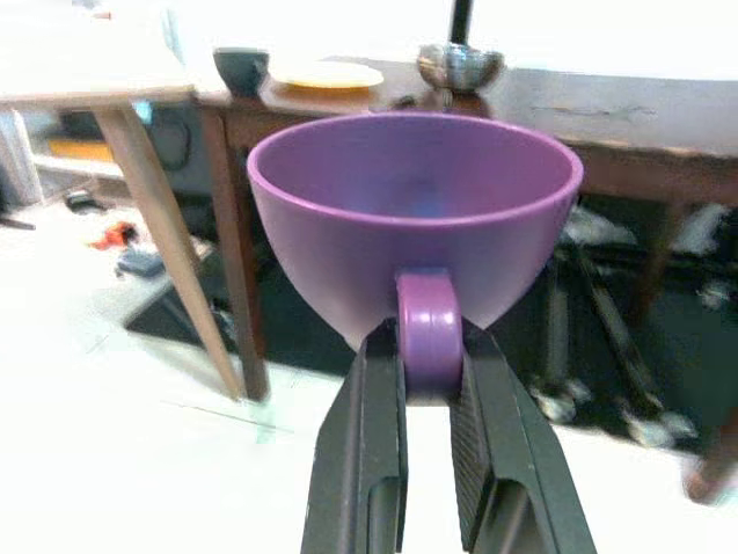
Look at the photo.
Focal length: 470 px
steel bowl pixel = x=460, y=63
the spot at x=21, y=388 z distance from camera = 105.1 cm
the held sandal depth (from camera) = not found
